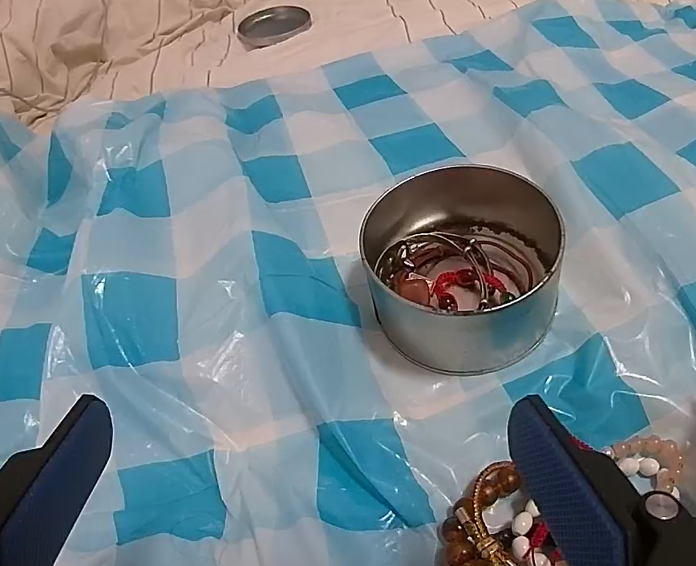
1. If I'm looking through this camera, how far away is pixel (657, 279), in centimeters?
21.3 cm.
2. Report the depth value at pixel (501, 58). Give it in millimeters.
407 mm.
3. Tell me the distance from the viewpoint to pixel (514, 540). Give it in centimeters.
15.5 cm.
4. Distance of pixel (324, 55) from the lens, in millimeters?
469 mm.
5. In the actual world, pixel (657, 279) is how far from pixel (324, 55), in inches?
15.3 in.
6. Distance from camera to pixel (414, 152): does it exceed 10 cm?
Yep.
